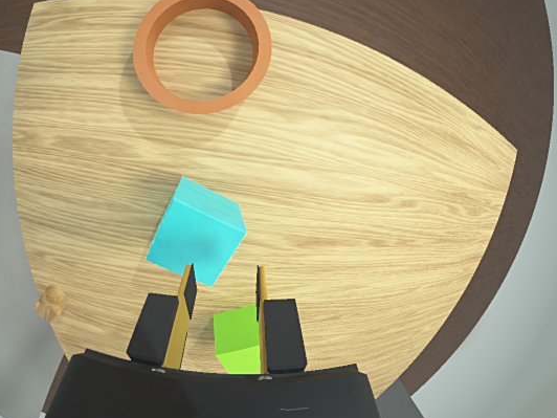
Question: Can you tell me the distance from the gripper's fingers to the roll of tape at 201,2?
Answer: 0.183 meters

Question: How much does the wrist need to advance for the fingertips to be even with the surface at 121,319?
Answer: 0.050 meters

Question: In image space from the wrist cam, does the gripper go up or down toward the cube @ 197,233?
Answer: up

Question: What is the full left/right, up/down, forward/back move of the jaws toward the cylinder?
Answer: 0.198 meters left; 0.091 meters down; 0.019 meters forward

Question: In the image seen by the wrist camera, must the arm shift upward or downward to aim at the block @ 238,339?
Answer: down

